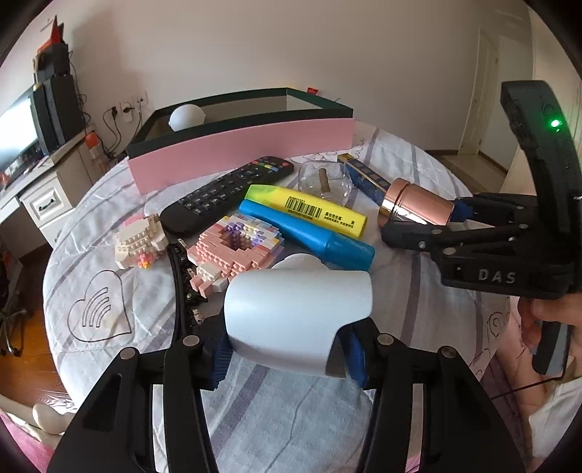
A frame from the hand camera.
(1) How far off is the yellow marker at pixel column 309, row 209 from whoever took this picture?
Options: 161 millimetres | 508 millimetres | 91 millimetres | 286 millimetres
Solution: 161 millimetres
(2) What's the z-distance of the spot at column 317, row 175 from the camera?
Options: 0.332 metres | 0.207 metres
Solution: 0.207 metres
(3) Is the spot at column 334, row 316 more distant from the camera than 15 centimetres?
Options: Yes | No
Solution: No
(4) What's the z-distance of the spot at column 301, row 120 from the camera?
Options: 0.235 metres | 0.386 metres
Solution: 0.235 metres
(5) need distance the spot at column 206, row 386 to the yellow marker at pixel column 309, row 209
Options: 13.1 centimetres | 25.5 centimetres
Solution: 13.1 centimetres
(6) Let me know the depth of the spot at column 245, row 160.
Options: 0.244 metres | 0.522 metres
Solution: 0.244 metres
